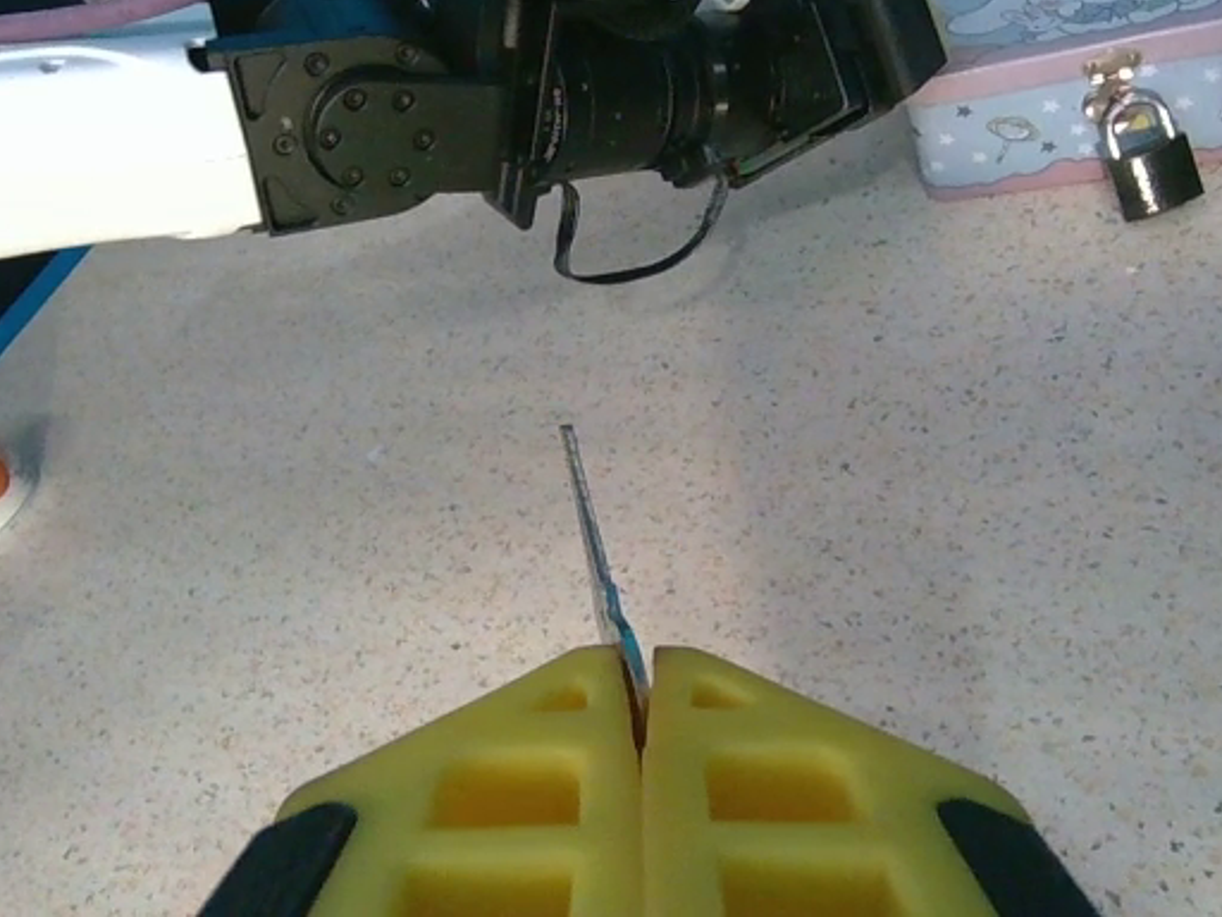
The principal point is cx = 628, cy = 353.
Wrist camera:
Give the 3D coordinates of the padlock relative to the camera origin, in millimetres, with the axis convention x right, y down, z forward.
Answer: (224, -78, 396)
